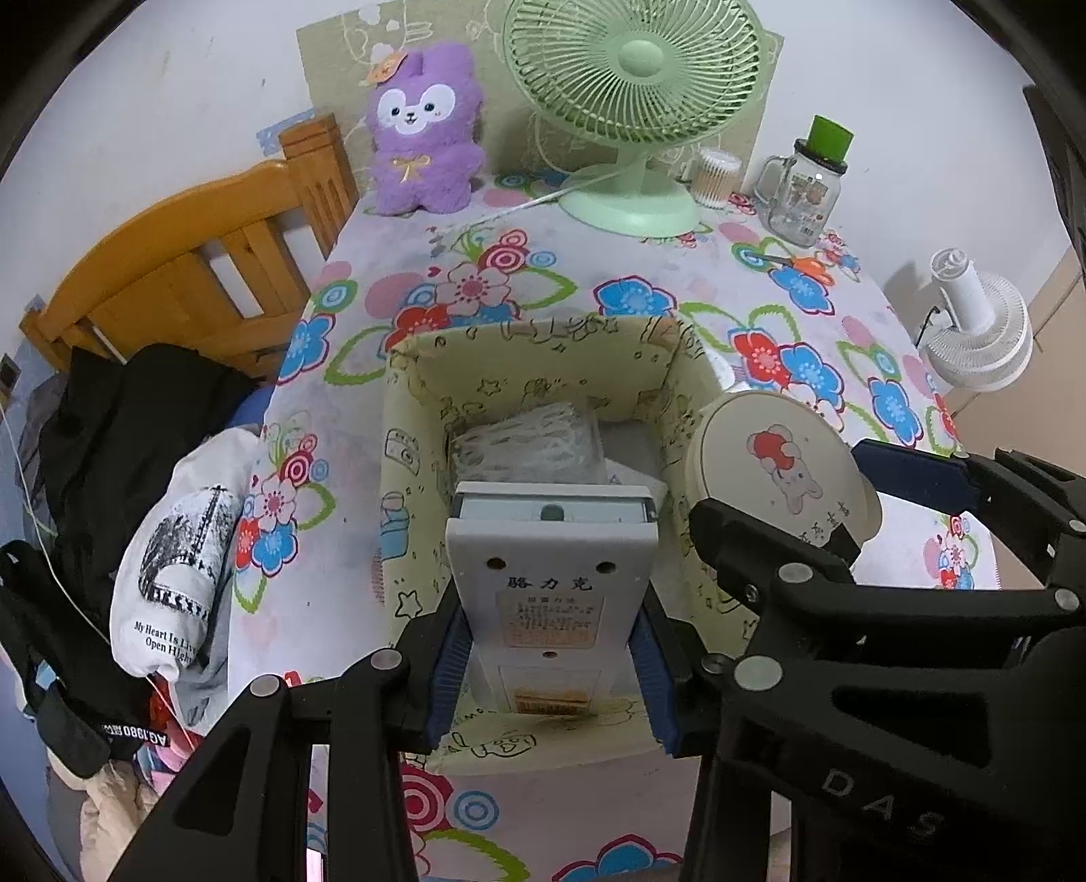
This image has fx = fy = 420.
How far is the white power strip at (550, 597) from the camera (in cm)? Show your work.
Actual size ~ 4.3 cm
Edge pixels: (459, 596), (643, 600)
Size in the image = sqrt((643 - 459)**2 + (600 - 596)**2) = 184 px
Depth = focal length * actual size / size in the image = 420 * 4.3 / 184 = 9.8 cm
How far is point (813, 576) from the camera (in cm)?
6.6
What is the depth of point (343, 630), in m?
0.225
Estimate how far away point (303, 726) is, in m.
0.060
